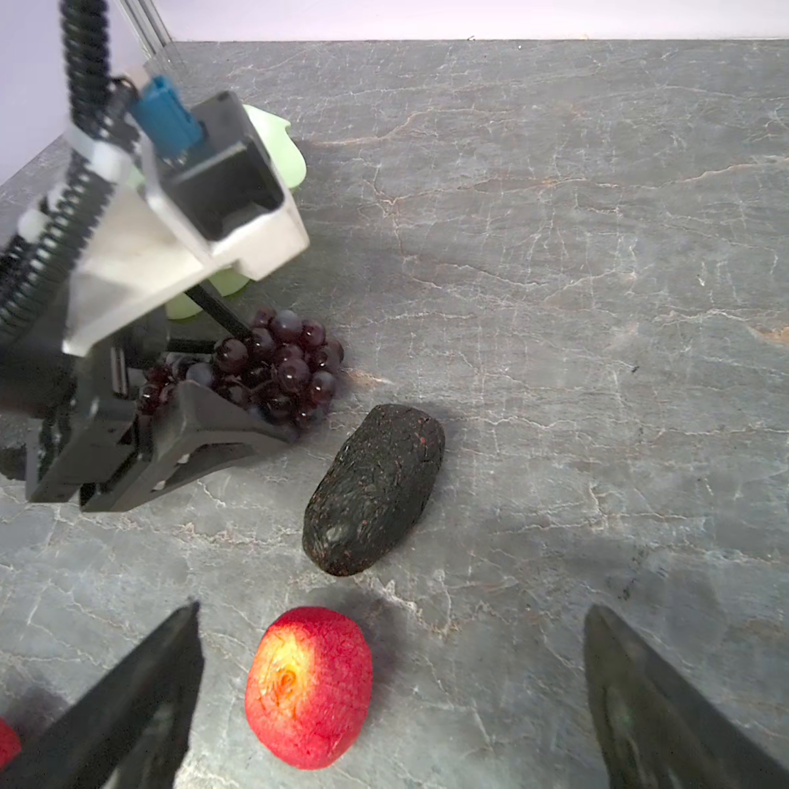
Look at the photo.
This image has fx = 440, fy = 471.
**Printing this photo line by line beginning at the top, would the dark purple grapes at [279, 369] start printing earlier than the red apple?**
Yes.

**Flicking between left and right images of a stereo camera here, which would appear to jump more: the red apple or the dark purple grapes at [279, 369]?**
The red apple.

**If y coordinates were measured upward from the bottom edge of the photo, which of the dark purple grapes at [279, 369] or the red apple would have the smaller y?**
The red apple.

